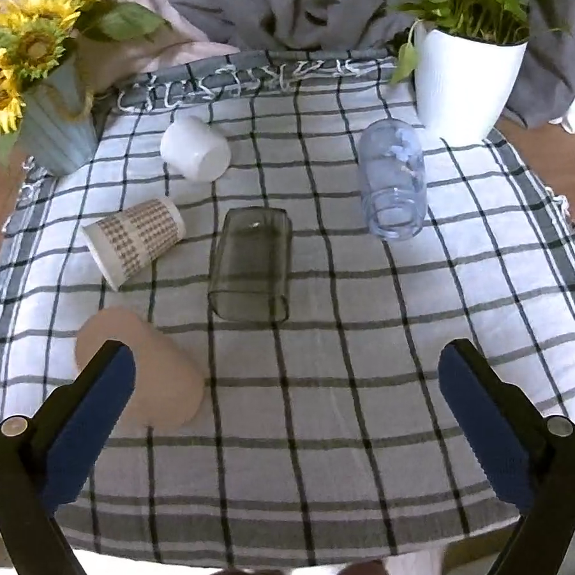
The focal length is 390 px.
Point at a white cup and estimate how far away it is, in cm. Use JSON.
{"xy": [196, 148], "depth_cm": 42.2}
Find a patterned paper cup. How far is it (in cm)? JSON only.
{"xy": [134, 242], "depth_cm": 35.0}
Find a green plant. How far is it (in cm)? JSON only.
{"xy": [469, 76], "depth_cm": 37.9}
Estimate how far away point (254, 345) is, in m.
0.332
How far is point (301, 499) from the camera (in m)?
0.248
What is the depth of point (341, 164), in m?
0.459
